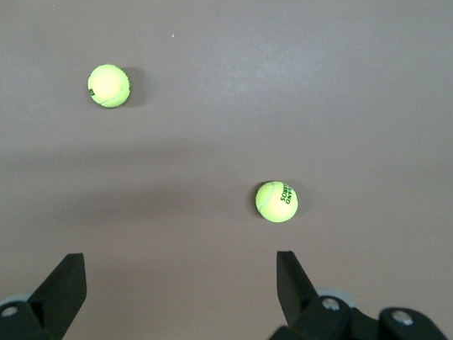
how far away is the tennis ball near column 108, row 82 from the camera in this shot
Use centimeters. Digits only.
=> 50.9
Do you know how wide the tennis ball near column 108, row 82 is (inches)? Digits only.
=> 2.6
